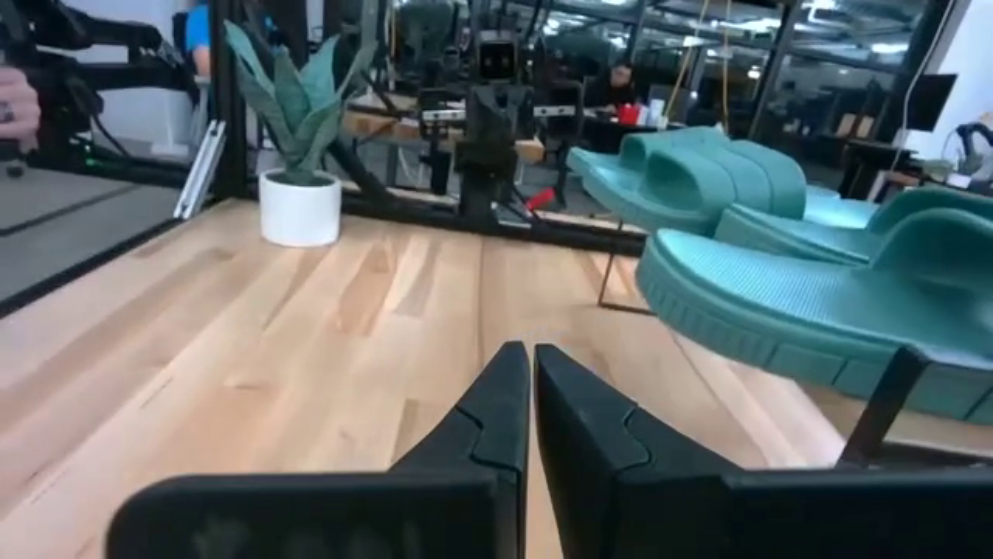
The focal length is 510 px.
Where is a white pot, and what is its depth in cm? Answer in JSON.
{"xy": [301, 208], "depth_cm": 59.5}
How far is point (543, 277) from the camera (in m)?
0.649
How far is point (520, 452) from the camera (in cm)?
6.4
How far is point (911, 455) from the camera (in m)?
0.175
